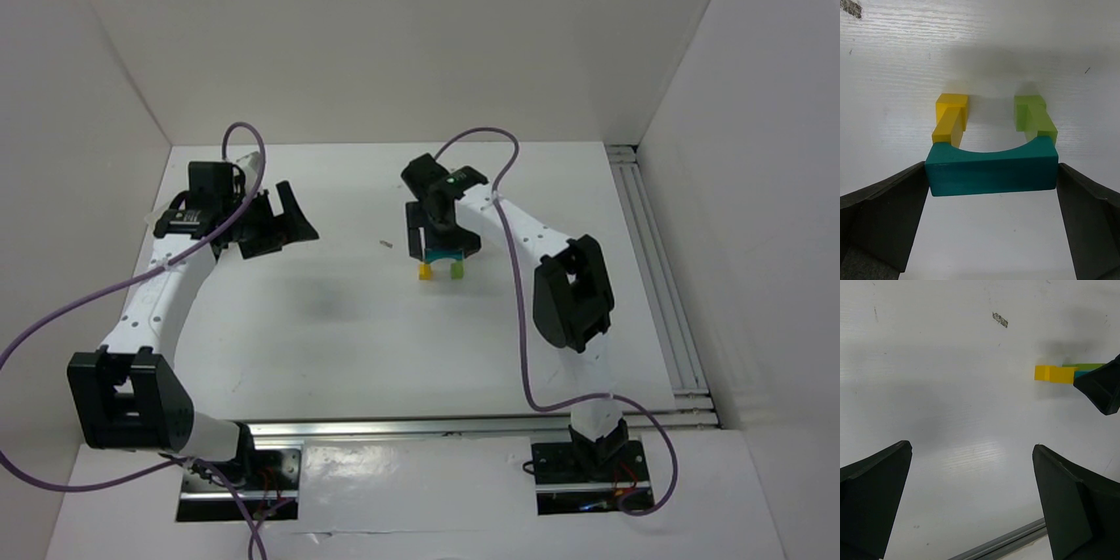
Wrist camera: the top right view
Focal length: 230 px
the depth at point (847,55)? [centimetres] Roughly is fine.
From where the picture was taken, point (847,55) is about 20 cm away.
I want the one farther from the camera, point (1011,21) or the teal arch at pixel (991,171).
Of the two, point (1011,21) and the teal arch at pixel (991,171), the farther is point (1011,21).
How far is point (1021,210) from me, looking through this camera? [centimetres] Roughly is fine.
The camera sees point (1021,210) at a depth of 27 cm.
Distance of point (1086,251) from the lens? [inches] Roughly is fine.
In this image, the depth of point (1086,251) is roughly 4 in.
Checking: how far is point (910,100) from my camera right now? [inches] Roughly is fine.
Point (910,100) has a depth from the camera of 9 in.
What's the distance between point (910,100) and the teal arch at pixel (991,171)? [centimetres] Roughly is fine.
The distance separating point (910,100) and the teal arch at pixel (991,171) is roughly 12 cm.
